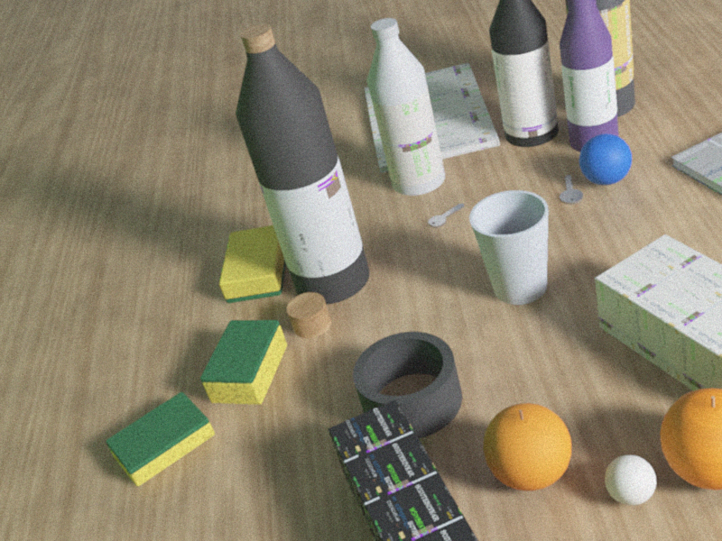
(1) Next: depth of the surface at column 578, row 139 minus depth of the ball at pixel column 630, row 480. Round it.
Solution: around 17 inches
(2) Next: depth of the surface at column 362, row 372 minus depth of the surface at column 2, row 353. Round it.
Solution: around -9 inches
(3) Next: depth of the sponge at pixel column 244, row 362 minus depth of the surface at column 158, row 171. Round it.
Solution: around -17 inches
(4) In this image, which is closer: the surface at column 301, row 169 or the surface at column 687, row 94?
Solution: the surface at column 301, row 169
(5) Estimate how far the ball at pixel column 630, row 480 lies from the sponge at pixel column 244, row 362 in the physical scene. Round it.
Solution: around 16 inches
